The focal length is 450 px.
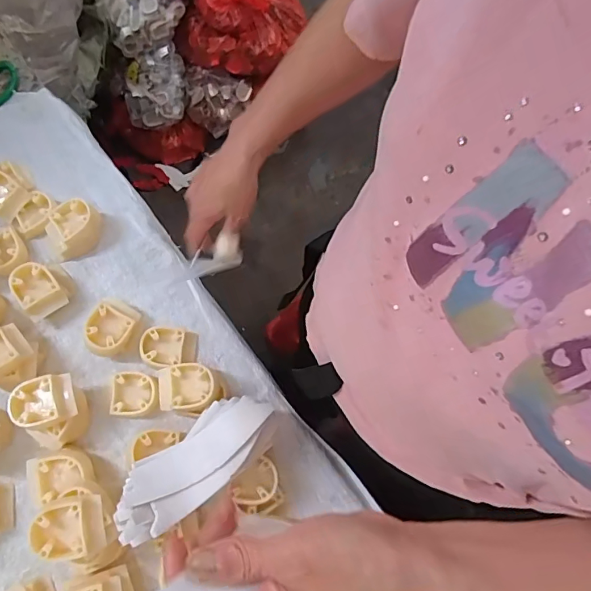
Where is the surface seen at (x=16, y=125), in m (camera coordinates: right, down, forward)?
(-0.381, -0.233, 0.547)

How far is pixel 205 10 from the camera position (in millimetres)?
1151

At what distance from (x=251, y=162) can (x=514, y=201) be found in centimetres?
27.2

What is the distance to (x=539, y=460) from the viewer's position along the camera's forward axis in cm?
23.8

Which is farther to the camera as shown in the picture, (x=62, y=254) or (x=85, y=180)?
(x=85, y=180)

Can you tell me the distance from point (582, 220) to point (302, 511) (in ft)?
1.252

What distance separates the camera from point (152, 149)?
1.333 metres

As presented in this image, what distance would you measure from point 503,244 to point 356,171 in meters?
1.391

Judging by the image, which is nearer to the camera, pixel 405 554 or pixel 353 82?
pixel 405 554

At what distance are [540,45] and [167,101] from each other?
48.96 inches

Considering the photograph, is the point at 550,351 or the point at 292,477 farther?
the point at 292,477

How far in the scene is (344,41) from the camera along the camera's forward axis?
0.391 metres

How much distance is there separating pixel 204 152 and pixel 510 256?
4.364 feet

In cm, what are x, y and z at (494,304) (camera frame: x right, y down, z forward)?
(8.2, 0.4, 21.7)

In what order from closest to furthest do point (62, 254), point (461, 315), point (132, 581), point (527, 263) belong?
point (527, 263), point (461, 315), point (132, 581), point (62, 254)

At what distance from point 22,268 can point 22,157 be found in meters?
0.194

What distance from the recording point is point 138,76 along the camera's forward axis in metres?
1.155

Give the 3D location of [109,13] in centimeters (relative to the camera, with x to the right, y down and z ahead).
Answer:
(-48.5, -72.6, 108.3)

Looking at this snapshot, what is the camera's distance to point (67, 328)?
1.569 ft

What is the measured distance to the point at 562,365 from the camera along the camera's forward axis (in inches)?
7.61

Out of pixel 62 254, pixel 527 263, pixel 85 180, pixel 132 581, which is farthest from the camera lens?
pixel 85 180

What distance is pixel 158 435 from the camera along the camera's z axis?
43.3 centimetres

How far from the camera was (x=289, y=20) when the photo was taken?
1323 millimetres
